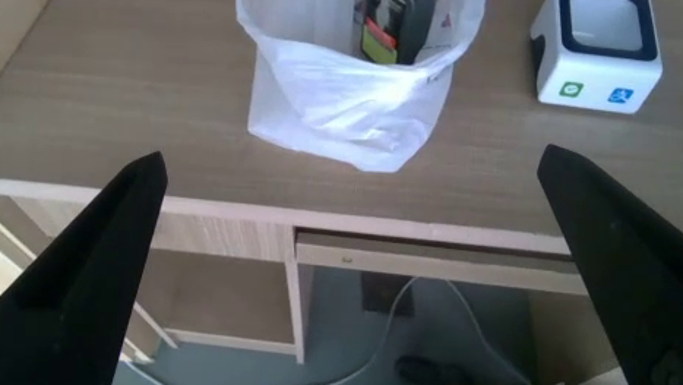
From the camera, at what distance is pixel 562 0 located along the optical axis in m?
0.464

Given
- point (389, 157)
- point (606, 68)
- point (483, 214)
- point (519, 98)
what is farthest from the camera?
point (519, 98)

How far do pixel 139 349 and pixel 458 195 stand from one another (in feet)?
2.385

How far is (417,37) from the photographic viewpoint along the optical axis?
1.438ft

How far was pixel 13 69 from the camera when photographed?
459mm

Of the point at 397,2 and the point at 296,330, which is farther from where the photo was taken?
the point at 296,330

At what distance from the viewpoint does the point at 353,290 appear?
3.500ft

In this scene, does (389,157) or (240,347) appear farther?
(240,347)

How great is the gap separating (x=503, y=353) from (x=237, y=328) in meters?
0.533

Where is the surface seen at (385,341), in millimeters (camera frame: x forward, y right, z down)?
(1012, 85, 305)

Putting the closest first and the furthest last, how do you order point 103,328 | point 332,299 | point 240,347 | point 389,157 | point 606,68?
point 103,328 → point 389,157 → point 606,68 → point 240,347 → point 332,299

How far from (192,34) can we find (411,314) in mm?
754

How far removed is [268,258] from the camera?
1.684 ft

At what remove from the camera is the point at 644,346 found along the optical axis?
94mm

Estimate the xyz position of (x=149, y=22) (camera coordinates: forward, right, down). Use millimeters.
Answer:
(507, -206, -182)

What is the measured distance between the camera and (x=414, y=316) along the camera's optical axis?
104.3 centimetres

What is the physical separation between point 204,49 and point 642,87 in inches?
16.12

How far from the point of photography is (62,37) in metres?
0.488

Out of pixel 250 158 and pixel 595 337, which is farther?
pixel 595 337

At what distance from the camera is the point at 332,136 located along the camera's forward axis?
370 millimetres

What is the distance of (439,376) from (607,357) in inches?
12.26

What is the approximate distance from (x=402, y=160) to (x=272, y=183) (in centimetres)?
10.9

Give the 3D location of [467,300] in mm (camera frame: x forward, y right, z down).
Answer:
(1070, 263, 231)
